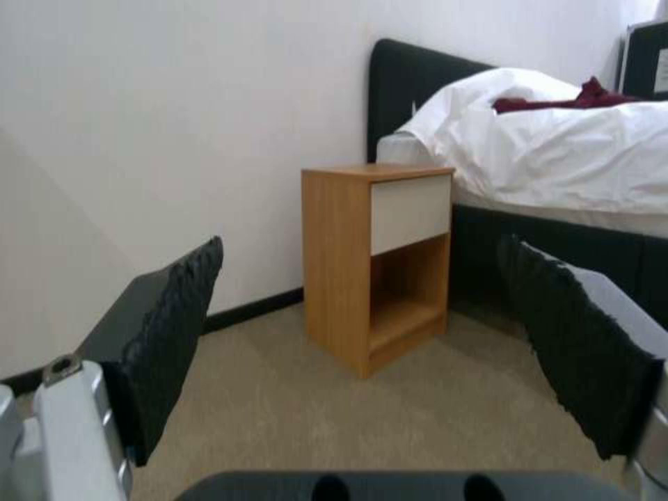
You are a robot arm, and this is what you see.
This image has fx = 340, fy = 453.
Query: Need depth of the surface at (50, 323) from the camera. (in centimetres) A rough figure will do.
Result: It's roughly 91 centimetres from the lens.
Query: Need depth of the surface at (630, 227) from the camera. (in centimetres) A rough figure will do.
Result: It's roughly 80 centimetres from the lens.
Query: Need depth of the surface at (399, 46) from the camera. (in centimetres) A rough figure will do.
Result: It's roughly 148 centimetres from the lens.
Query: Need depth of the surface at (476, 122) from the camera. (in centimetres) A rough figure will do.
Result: It's roughly 113 centimetres from the lens.
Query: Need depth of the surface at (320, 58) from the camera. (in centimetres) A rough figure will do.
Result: It's roughly 132 centimetres from the lens.
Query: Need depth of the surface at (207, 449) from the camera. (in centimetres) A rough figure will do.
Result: It's roughly 74 centimetres from the lens.
